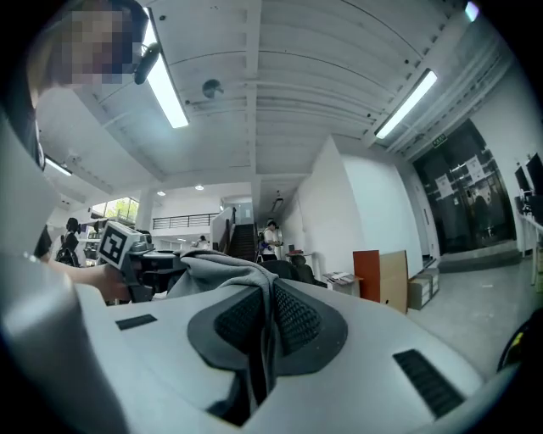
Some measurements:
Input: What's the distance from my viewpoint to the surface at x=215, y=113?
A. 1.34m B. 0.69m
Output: A.
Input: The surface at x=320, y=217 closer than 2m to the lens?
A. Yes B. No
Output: B.
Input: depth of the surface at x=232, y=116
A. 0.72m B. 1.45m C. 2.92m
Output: B.
